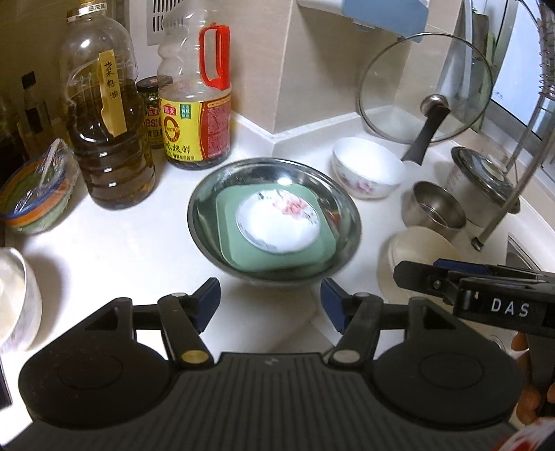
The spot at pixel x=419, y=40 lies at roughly 35 centimeters from the camera.
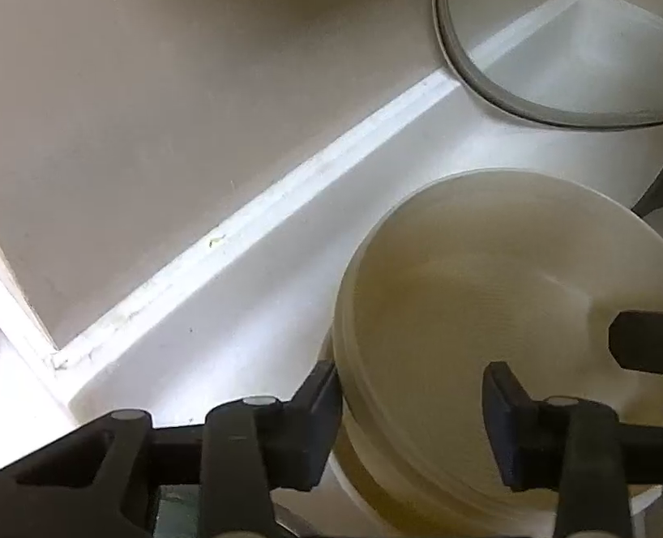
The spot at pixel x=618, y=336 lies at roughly 17 centimeters from the camera.
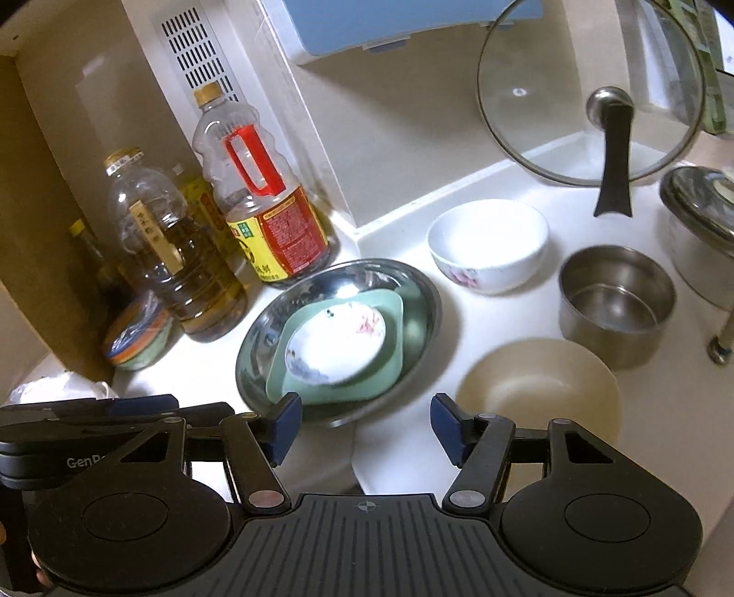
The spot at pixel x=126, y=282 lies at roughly 53 centimeters from the camera.
